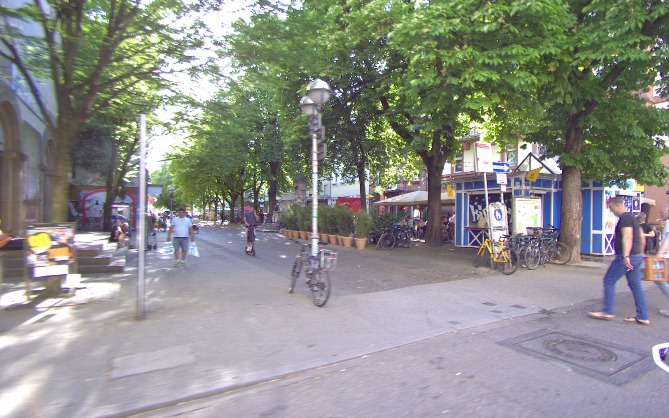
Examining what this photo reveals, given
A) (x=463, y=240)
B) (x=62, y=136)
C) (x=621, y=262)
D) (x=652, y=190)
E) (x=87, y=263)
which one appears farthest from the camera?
(x=652, y=190)

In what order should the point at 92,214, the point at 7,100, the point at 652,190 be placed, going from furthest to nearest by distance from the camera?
1. the point at 92,214
2. the point at 652,190
3. the point at 7,100

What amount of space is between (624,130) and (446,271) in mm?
5958

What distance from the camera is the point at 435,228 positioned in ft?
54.4

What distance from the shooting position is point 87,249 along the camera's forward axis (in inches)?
350

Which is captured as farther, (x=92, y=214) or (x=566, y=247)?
(x=92, y=214)

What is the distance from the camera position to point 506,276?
834 cm

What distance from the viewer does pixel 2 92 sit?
30.5 feet

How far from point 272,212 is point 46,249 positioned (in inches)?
987

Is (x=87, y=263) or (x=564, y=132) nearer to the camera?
(x=87, y=263)

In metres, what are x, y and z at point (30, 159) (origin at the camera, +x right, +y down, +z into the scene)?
(-10.66, -1.73, 11.91)

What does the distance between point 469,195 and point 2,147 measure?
656 inches

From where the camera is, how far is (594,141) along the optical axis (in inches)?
438

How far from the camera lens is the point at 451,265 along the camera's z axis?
992 cm

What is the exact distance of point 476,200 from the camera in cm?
1491

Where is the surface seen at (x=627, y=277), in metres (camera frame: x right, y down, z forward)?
(4.38, 0.95, 5.18)

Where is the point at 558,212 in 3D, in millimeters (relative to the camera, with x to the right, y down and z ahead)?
(7505, 40, 11631)

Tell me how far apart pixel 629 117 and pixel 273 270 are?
10.3 meters

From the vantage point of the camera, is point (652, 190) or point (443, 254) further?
point (652, 190)

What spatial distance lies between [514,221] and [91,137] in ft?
102

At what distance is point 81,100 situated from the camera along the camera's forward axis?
593cm

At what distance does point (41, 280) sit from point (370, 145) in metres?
21.5

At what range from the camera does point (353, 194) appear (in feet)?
130
